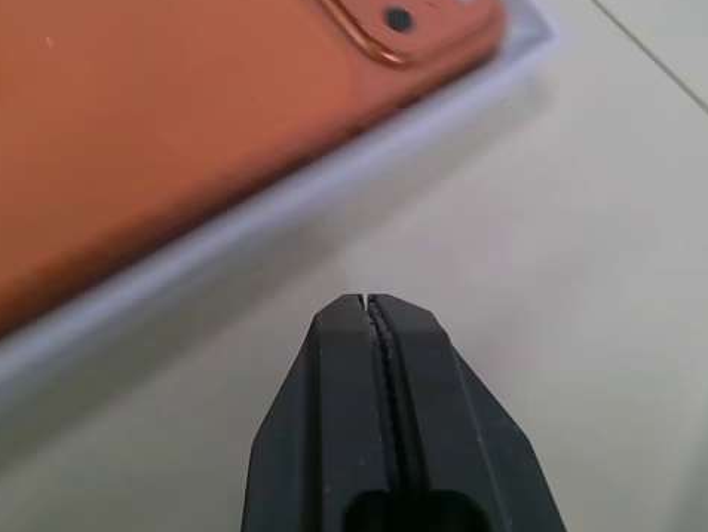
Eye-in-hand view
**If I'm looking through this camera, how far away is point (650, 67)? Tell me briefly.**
Around 0.184 m.

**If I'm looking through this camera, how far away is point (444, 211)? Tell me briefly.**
Around 0.130 m.

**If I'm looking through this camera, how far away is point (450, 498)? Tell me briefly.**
Around 0.058 m.

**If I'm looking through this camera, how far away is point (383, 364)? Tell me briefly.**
Around 0.075 m.

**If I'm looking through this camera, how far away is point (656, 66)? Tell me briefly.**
Around 0.187 m.

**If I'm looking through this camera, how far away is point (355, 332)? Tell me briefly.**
Around 0.078 m.

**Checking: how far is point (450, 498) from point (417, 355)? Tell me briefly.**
Somewhere around 0.019 m.

